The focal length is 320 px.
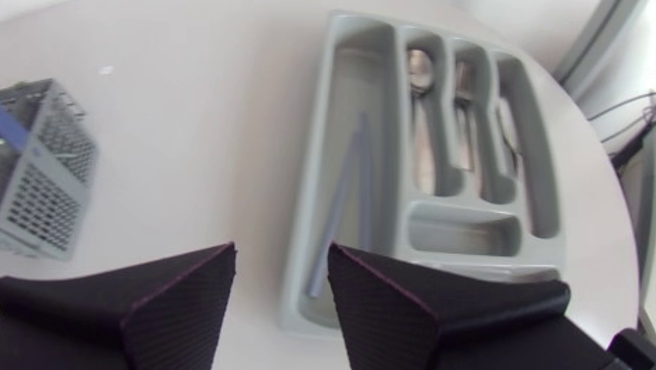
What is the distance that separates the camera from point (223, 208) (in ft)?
0.956

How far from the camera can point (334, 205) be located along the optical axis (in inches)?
11.96

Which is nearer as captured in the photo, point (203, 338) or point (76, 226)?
point (203, 338)

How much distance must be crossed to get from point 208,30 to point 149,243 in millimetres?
318

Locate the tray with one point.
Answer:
(313, 212)

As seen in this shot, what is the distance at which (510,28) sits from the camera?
0.610 meters

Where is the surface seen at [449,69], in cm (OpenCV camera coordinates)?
(14.7, -13.4, 34.2)

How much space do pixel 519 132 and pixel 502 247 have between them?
17.0 cm

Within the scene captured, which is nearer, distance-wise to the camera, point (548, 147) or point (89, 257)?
point (89, 257)

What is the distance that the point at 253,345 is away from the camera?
0.241 meters

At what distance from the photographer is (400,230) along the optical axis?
25.5 centimetres

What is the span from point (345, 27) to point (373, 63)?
6.1 centimetres

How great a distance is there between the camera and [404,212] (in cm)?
26.1

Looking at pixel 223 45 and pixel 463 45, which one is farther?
pixel 223 45

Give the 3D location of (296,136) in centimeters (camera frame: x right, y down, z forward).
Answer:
(-3.3, -5.1, 33.5)

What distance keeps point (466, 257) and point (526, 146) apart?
0.197 meters

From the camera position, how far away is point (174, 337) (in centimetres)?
5.4

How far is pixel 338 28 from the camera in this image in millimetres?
357

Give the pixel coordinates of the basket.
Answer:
(4, 171)
